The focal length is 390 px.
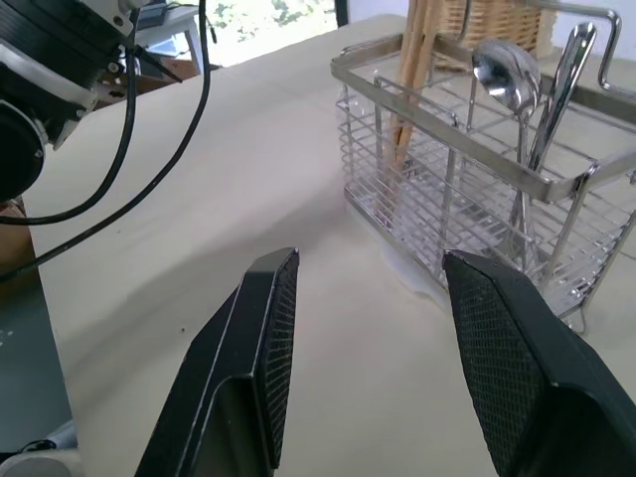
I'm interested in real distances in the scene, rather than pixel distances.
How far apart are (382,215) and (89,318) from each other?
0.260 metres

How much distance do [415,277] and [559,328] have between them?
9.64 inches

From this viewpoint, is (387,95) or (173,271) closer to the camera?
(387,95)

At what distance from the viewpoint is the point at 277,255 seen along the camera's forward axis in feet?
0.288

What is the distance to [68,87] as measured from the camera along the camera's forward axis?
0.216 meters

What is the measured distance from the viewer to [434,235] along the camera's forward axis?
0.994 feet

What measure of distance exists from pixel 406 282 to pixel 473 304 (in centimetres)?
22.5

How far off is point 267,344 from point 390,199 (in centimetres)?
28.7

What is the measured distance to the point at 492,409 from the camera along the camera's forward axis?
72mm

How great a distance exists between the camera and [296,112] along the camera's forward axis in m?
0.545

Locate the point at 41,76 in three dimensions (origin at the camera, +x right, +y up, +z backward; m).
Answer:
(-0.144, 0.086, -0.205)

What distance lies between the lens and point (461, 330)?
90mm

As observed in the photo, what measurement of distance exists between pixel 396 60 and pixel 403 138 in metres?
0.088

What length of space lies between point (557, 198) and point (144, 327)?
287 millimetres

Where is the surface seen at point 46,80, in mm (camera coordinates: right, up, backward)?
(-143, 84, -208)

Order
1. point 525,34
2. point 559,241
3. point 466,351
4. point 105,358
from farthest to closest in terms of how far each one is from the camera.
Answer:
point 525,34 → point 105,358 → point 559,241 → point 466,351

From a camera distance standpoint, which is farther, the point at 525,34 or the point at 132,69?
the point at 525,34

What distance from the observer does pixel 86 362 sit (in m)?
0.287

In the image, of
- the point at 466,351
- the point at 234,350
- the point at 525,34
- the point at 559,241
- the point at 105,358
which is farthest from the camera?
the point at 525,34

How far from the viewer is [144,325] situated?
0.305 meters

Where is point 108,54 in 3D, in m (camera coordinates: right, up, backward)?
(-0.116, 0.105, -0.221)

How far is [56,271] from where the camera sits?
0.364 m

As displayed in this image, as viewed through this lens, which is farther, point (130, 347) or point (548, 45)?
point (548, 45)
